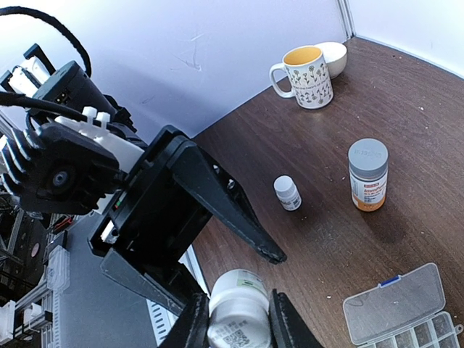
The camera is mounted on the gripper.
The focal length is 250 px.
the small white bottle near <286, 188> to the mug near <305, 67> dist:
246 millimeters
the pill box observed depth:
227 millimeters
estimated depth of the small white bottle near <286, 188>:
358 millimeters
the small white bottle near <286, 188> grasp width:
31 millimeters
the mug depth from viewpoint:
432 millimeters
